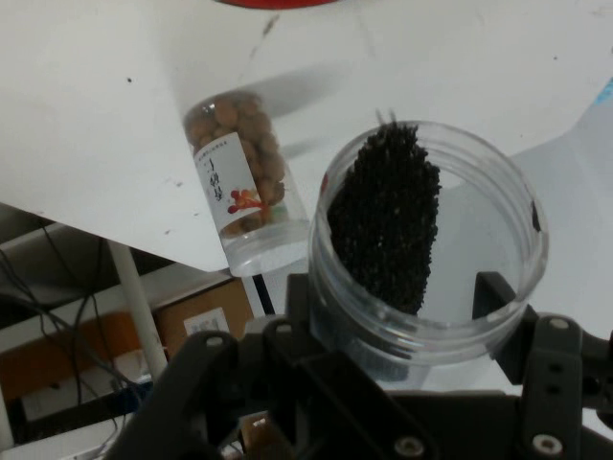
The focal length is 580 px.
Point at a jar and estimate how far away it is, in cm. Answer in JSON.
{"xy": [256, 206], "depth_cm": 38.5}
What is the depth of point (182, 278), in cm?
134.3
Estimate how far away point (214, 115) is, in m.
0.404
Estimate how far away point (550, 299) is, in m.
1.067
